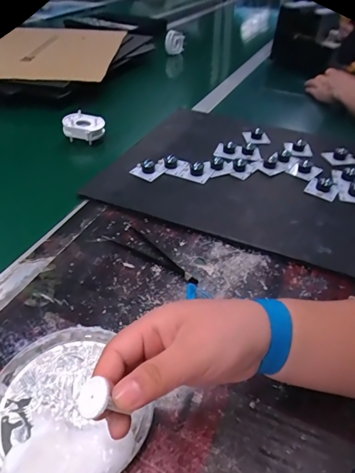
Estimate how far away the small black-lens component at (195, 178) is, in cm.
54.2
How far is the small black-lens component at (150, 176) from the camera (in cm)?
54.5
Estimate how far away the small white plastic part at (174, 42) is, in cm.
110.7
